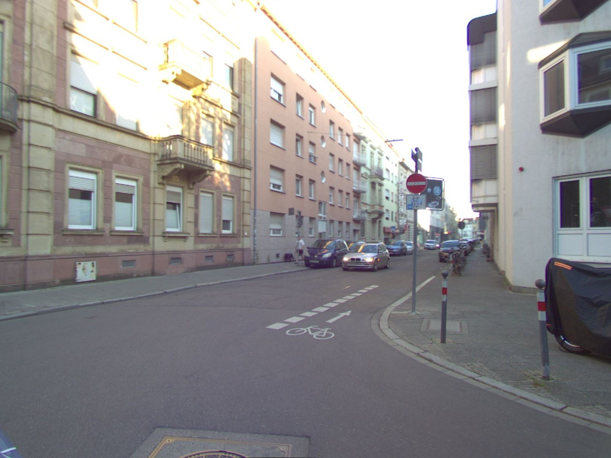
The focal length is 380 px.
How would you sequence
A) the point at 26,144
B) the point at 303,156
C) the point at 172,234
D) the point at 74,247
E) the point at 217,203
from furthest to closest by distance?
1. the point at 303,156
2. the point at 217,203
3. the point at 172,234
4. the point at 74,247
5. the point at 26,144

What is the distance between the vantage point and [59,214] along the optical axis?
1092 cm

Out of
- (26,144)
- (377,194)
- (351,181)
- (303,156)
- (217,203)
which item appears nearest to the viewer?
(26,144)

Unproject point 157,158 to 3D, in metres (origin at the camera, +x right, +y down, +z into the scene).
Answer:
(-5.69, -2.65, 14.26)

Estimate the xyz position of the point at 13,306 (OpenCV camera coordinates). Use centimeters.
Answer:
(-653, 169, 811)

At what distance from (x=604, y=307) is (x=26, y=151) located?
12780mm

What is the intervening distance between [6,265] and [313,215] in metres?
20.7

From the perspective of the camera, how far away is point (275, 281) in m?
14.4

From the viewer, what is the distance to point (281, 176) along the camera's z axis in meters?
24.3

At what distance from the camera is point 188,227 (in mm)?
15771

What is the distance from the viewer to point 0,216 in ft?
31.1

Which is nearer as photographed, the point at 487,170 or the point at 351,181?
the point at 487,170

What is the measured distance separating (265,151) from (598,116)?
15.7 meters

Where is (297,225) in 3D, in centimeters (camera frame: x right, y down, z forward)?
(-46, -19, 2187)

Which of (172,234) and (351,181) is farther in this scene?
(351,181)

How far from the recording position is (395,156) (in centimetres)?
5693

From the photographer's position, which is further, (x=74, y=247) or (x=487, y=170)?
(x=487, y=170)

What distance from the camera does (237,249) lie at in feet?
63.5

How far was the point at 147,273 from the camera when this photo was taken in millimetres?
13737

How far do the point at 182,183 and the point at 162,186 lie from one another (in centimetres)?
115

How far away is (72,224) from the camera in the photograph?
1153 centimetres

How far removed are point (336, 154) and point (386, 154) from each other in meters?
20.9

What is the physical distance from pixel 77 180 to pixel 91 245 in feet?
6.74
